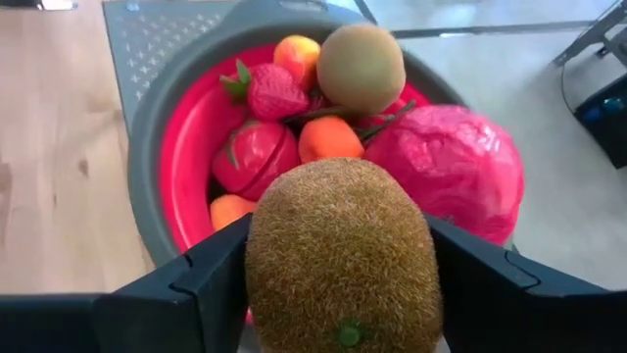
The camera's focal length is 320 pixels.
From the hand's current position, the red colander is to the left.
Measured along the approach axis, the fingertips are short of the red colander by 75mm.
The brown kiwi sits 37mm from the gripper's fingertips.
On the wrist cam picture, the red colander is away from where the fingers aim, vertically, by 13mm up.
